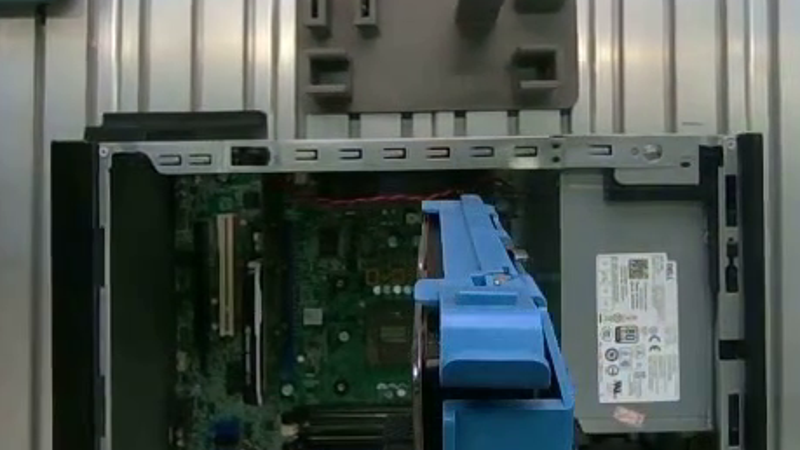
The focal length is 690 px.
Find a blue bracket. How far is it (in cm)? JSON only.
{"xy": [508, 443], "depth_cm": 11.0}
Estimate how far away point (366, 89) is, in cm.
51.4
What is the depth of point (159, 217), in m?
0.46
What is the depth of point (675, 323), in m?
0.36
